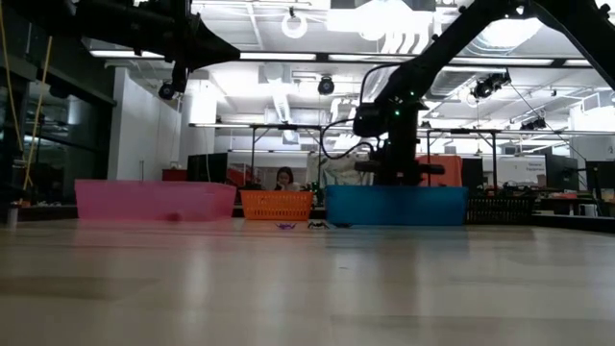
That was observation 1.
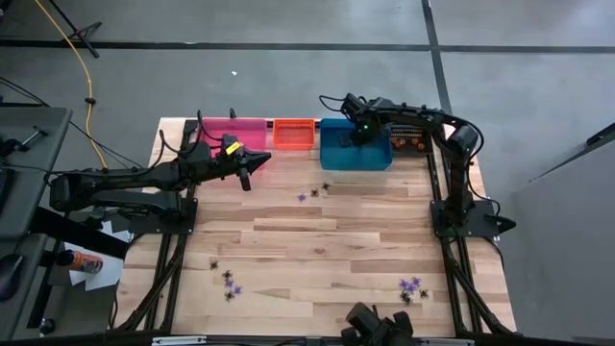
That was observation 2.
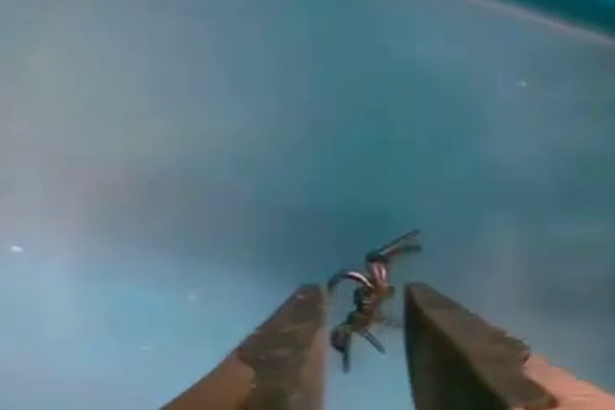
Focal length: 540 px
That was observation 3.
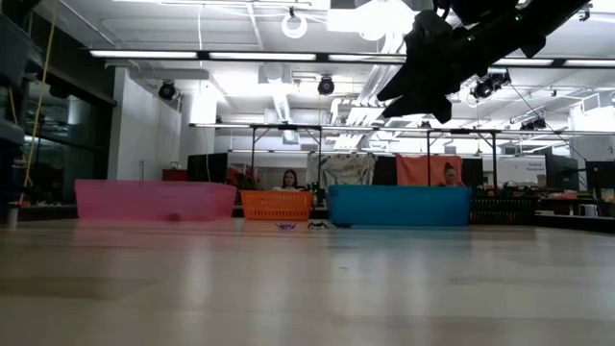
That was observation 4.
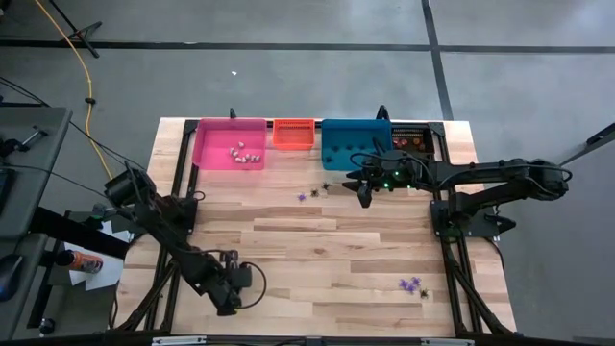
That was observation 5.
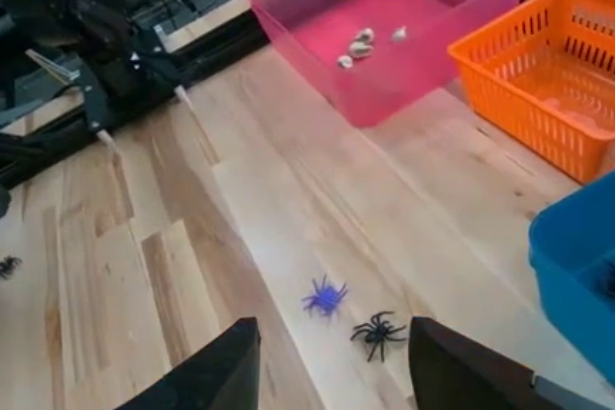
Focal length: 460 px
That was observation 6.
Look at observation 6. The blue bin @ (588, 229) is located 0.206 metres from the end effector's fingertips.
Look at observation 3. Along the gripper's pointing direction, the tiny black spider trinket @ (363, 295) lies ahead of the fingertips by 0.023 metres.
